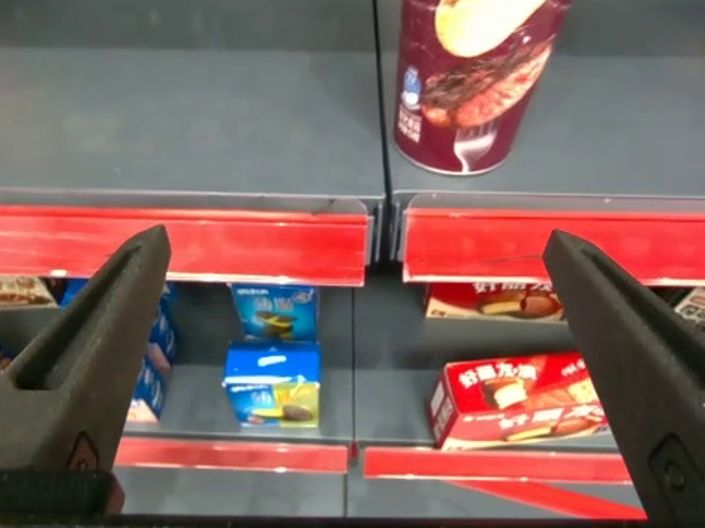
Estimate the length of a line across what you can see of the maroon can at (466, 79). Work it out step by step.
Physical size: about 6.2 cm
Endpoints: (398, 76), (537, 84)
Size in pixels = sqrt((537 - 398)^2 + (84 - 76)^2) = 139 px
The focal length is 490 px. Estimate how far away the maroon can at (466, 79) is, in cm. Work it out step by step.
Distance from the camera = focal length * physical size / size in pixels = 490 * 6.2 / 139 = 21.9 cm
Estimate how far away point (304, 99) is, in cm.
29.4
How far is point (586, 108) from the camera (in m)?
0.281
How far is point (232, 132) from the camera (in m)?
0.277
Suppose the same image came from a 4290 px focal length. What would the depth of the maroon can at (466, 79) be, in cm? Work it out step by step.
Distance from the camera = focal length * physical size / size in pixels = 4290 * 6.2 / 139 = 191.4 cm
